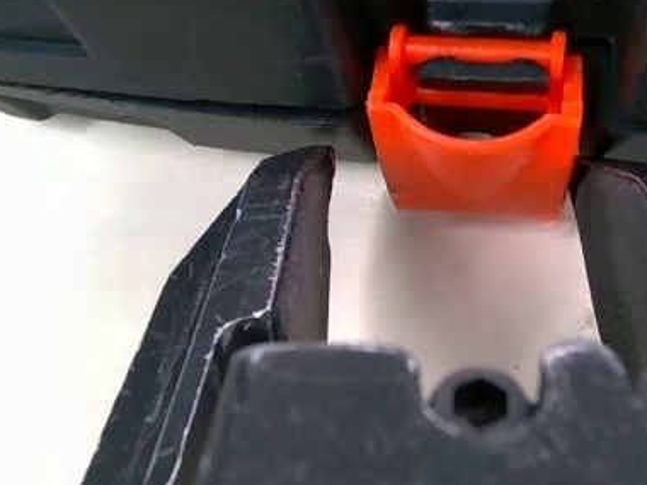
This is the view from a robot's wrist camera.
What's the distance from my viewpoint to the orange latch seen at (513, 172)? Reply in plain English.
The depth of the orange latch seen at (513, 172) is 3.7 in.
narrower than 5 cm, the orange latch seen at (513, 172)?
Yes.
